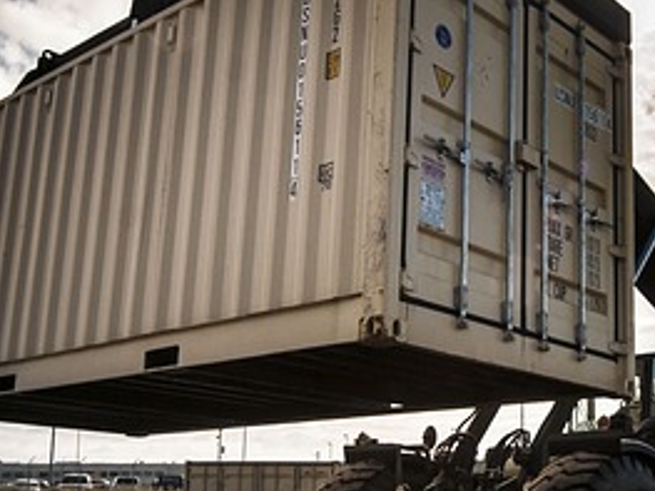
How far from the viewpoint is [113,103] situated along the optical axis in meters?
7.50

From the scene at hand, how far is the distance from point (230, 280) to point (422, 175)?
4.40ft

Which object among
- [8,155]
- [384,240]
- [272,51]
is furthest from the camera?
[8,155]

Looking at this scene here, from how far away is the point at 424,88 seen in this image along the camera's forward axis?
5.77m

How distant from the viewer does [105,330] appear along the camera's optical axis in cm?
698

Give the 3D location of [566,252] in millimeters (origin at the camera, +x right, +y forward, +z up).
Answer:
(1608, 6740, -45)

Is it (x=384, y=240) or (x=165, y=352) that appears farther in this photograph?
(x=165, y=352)

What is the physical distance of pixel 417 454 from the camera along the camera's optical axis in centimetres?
817

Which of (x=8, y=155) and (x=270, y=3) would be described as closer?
(x=270, y=3)

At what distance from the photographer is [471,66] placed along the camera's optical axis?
6148 millimetres

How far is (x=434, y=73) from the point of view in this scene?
232 inches

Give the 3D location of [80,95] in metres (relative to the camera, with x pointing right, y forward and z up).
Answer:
(-1.76, 7.84, 1.08)

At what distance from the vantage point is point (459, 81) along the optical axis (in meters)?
6.06

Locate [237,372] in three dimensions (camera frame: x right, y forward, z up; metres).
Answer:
(-0.55, 6.47, -0.79)

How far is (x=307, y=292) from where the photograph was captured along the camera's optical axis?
567 centimetres

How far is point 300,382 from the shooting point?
6.77 m

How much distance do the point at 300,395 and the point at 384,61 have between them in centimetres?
271

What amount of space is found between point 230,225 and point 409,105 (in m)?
1.39

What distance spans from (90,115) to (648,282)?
528 centimetres

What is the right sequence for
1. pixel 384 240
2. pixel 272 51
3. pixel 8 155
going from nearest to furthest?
pixel 384 240, pixel 272 51, pixel 8 155

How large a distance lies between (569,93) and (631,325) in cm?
172

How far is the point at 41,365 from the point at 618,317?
13.5ft

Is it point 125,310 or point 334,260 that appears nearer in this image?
point 334,260
